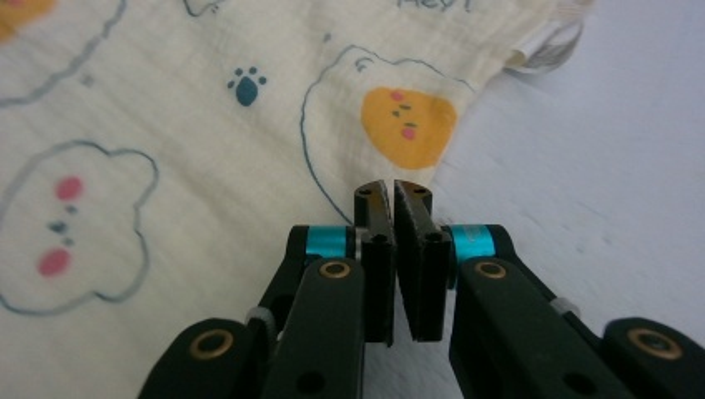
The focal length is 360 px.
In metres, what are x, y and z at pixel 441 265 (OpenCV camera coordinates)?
(0.019, 0.014, 0.077)

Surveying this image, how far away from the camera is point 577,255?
114 mm

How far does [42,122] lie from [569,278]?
18.4cm

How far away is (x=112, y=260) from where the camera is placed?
0.349ft

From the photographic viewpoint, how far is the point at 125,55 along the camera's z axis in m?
0.14

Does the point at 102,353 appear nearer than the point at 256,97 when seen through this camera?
Yes

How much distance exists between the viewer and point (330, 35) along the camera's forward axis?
5.94 inches

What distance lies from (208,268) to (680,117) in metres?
0.18

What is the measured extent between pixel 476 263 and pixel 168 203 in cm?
9.4

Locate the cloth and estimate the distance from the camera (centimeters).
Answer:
[207, 150], 12.4 centimeters

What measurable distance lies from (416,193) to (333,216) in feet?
0.11

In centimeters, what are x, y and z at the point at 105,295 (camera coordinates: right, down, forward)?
(-7.0, 2.7, 10.2)

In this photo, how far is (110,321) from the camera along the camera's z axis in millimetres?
99

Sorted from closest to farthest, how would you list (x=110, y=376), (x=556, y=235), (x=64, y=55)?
(x=110, y=376) → (x=556, y=235) → (x=64, y=55)

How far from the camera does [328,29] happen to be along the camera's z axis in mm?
153

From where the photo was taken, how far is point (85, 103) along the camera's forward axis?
130 mm

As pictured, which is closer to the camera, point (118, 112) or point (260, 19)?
point (118, 112)

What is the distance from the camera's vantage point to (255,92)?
0.14 meters
